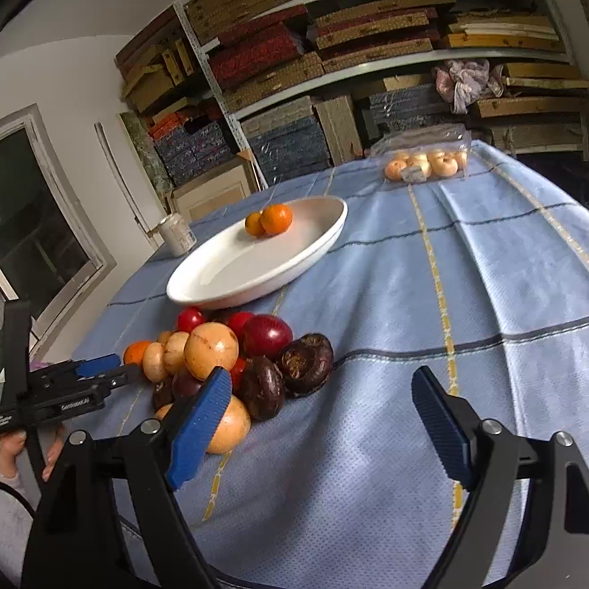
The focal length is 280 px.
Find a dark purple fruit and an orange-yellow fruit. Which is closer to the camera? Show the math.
Dark purple fruit: at (260, 391), depth ≈ 16.7 cm
Orange-yellow fruit: at (275, 219), depth ≈ 40.1 cm
Comparison: 16.7 < 40.1
Closer to the camera: dark purple fruit
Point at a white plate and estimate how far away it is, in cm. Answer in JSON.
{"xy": [233, 268], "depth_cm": 38.0}
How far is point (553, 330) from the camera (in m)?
0.144
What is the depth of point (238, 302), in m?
0.270
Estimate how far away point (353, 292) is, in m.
0.257
